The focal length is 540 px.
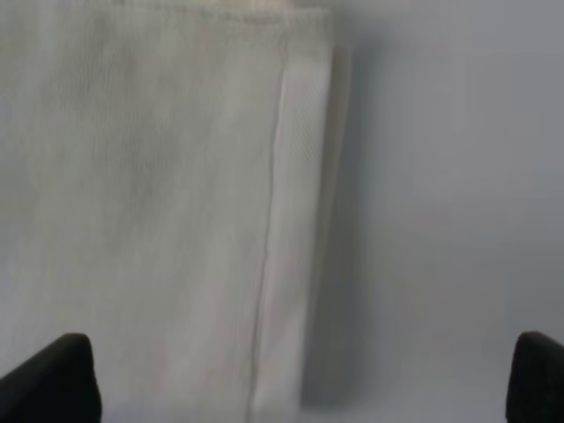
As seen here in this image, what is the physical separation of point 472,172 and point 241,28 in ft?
0.358

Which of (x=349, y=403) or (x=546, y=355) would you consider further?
(x=349, y=403)

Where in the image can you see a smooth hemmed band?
(295,221)

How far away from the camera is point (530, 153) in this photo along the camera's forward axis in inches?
8.71

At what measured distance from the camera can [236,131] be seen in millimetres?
212

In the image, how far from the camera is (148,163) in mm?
212

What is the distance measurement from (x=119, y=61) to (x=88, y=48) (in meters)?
0.012

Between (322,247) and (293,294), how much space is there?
0.023 meters

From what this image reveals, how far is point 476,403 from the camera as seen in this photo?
227 millimetres

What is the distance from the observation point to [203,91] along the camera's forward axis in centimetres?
21.1

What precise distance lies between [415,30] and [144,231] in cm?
13.4

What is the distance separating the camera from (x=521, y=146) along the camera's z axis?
22.1 centimetres

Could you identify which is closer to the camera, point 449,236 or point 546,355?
point 546,355

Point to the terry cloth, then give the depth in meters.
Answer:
(151, 203), 0.213 meters

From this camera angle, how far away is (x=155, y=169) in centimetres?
21.2

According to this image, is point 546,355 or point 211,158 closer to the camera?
point 546,355

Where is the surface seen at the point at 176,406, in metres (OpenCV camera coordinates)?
(-0.043, 0.078, 0.218)

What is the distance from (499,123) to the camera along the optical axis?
0.220m

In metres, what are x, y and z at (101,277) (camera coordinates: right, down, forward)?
(-0.072, 0.025, 0.213)
